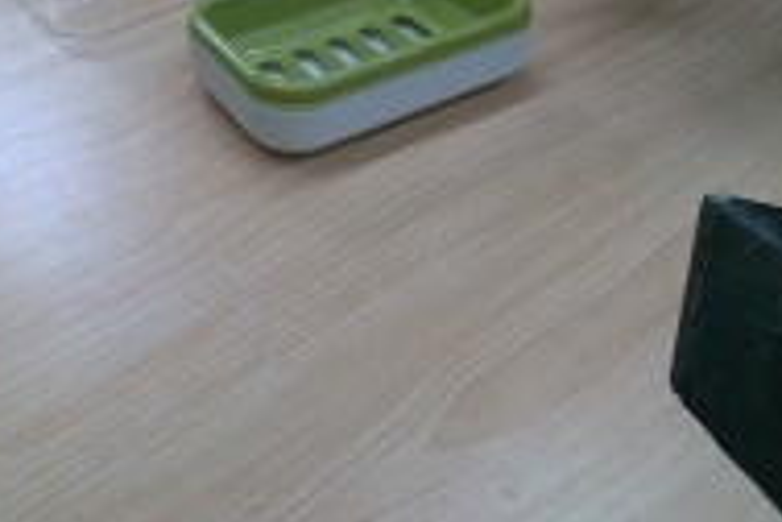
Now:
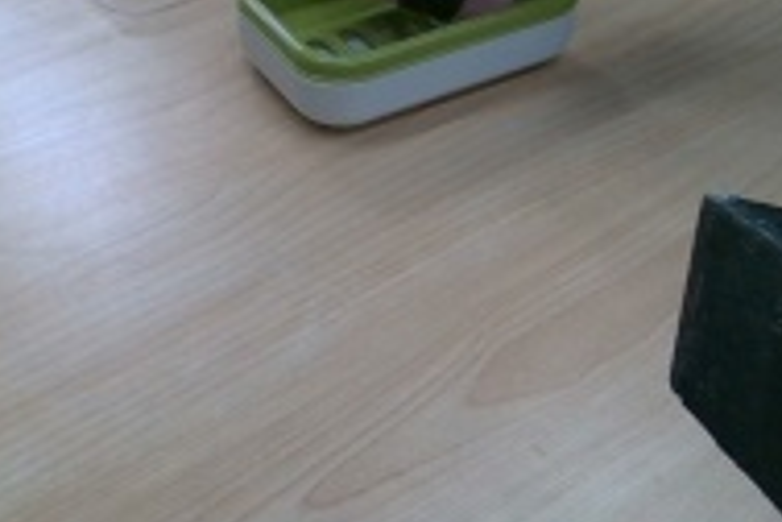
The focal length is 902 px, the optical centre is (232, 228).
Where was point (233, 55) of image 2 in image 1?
[185, 80]
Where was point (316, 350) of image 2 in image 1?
[278, 392]
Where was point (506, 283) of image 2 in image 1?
[471, 314]
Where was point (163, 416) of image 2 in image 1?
[120, 469]
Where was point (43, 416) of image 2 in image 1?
out of view
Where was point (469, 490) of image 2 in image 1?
out of view
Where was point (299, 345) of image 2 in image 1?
[260, 388]
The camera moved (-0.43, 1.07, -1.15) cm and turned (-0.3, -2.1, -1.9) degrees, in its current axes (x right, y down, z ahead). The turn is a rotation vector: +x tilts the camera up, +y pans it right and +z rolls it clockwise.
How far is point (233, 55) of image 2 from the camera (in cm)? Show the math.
Same point in image 1: (185, 80)
Lens distortion: small
Without the rotation = (185, 80) rotated by (0.3, 2.1, 1.9) degrees = (223, 74)
Parallax in y = 74 − 55 = 19 px
Pixels from centre = 74 − 228 = -154 px
Depth = (focal length × move down − pixels from centre × move ahead) ÷ parallax = (902 × 1.07 − (-154) × (-1.15)) ÷ 19 = (965.14 − 177.1) ÷ 19 = 788.04 ÷ 19 = 41.5 cm
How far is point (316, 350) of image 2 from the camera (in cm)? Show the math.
Same point in image 1: (278, 392)
Lens distortion: small
Without the rotation = (278, 392) rotated by (0.3, 2.1, 1.9) degrees = (306, 390)
Parallax in y = 390 − 350 = 40 px
Pixels from centre = 390 − 228 = 162 px
Depth = (focal length × move down − pixels from centre × move ahead) ÷ parallax = (902 × 1.07 − 162 × (-1.15)) ÷ 40 = (965.14 − (-186.3)) ÷ 40 = 1151.44 ÷ 40 = 28.8 cm
